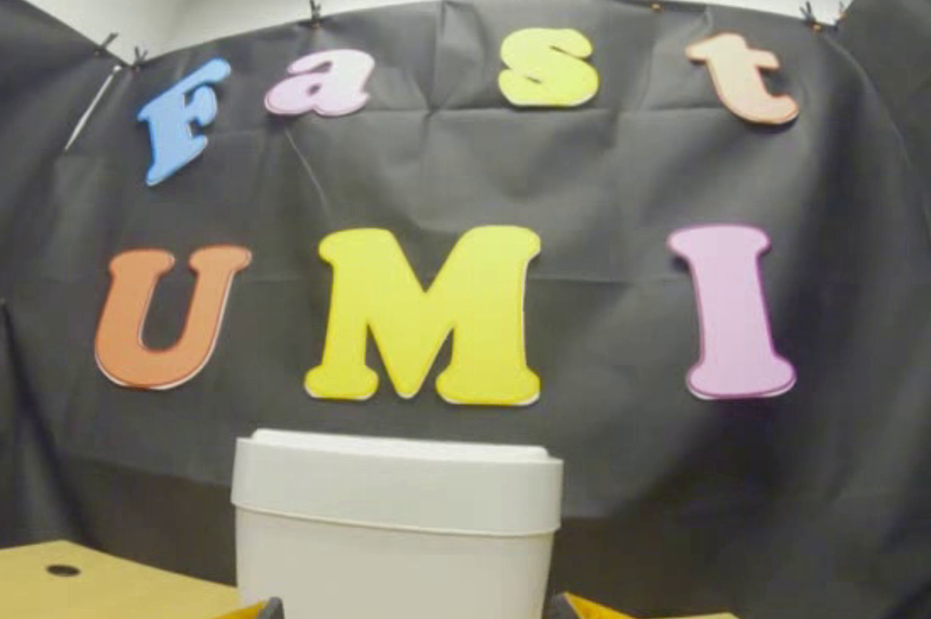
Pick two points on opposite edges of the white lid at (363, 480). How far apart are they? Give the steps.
True span ≈ 18.3 cm
Opposite edges: (234, 473), (560, 493)
Span in pixels = sqrt((560 - 234)^2 + (493 - 473)^2) = 327 px
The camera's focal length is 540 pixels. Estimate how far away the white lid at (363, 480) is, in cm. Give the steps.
Distance = focal length * true span / span in pixels = 540 * 18.3 / 327 = 30.2 cm
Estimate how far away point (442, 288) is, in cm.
81.6
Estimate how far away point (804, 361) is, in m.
0.644
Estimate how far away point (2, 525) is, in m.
0.828
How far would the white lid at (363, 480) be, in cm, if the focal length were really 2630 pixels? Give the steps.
Distance = focal length * true span / span in pixels = 2630 * 18.3 / 327 = 147.2 cm
